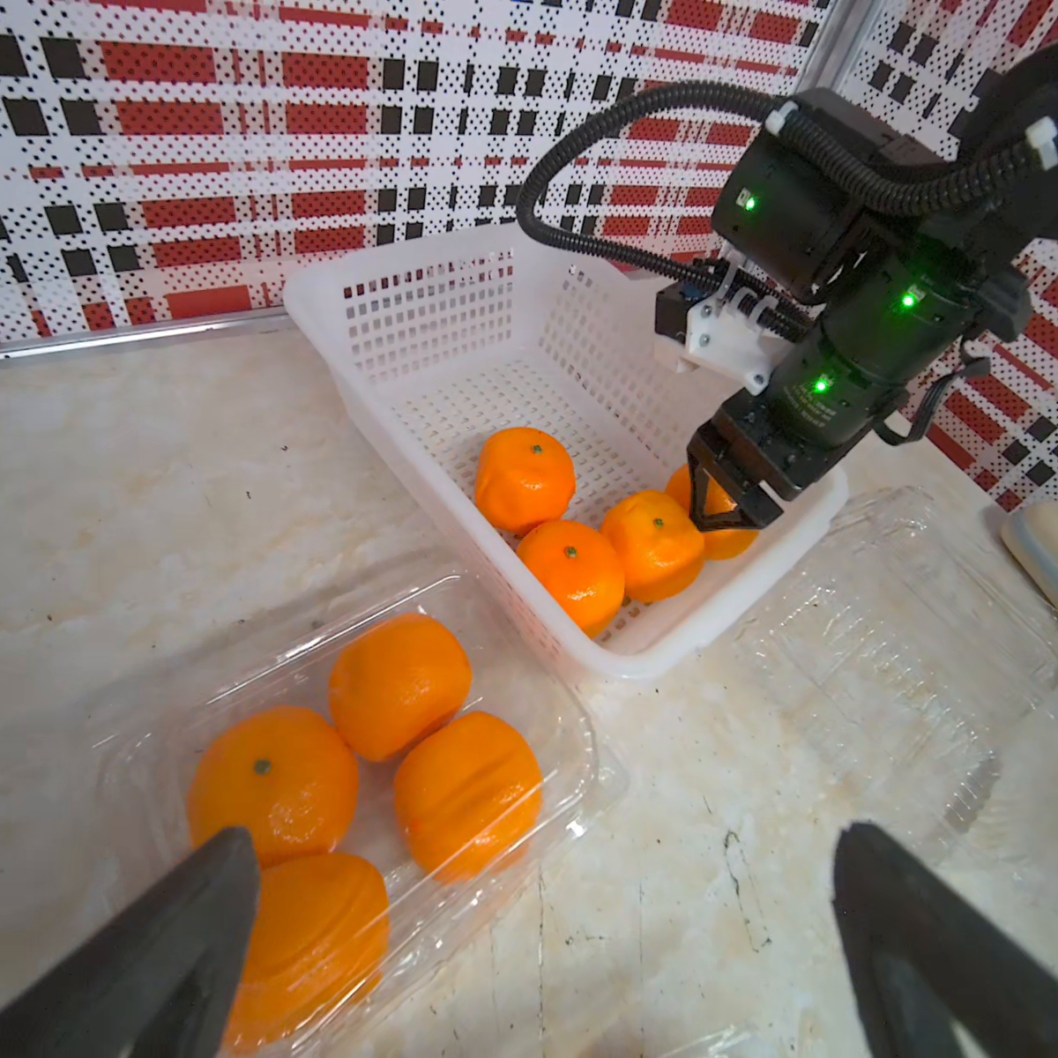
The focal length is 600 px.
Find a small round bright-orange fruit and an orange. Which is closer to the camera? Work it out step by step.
Small round bright-orange fruit: pixel (279, 769), depth ~ 26.8 cm
Orange: pixel (402, 670), depth ~ 30.0 cm
Compare the depths: 26.8 < 30.0
Closer to the camera: small round bright-orange fruit
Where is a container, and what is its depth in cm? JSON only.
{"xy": [272, 666], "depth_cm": 35.2}
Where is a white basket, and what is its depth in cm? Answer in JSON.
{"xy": [473, 332], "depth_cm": 51.3}
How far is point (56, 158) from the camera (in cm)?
41.3
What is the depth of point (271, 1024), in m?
0.218
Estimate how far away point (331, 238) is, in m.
0.562
